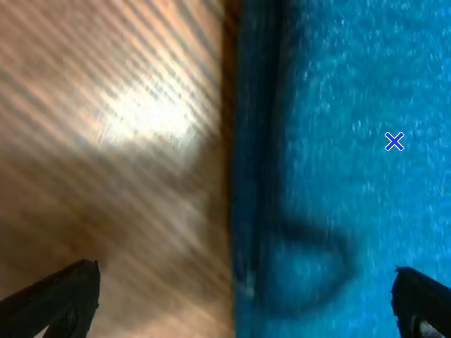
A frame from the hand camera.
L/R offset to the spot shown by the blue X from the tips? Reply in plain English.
Best guess: 4.9 centimetres right.
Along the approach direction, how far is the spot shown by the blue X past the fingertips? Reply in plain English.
Roughly 2.1 centimetres.
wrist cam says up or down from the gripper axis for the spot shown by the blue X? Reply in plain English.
Nudge it up.
